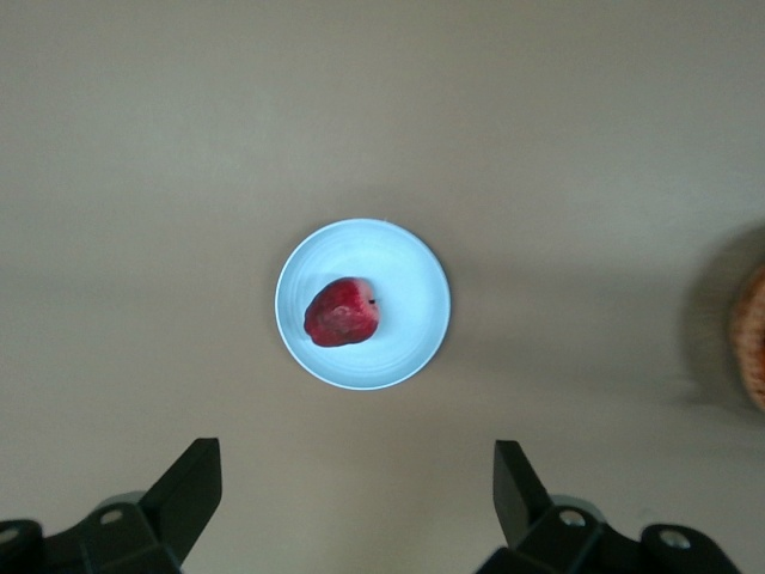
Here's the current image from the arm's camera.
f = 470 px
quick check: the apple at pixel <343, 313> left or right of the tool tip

For the apple at pixel <343, 313>, it's left.

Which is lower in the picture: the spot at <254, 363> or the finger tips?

The finger tips are lower in the picture.

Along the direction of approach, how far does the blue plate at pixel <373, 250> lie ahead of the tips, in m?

0.379m from the fingertips.

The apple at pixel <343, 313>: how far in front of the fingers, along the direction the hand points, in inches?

Approximately 12.9in.

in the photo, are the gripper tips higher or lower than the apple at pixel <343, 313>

In the photo, the gripper tips appear lower than the apple at pixel <343, 313>.

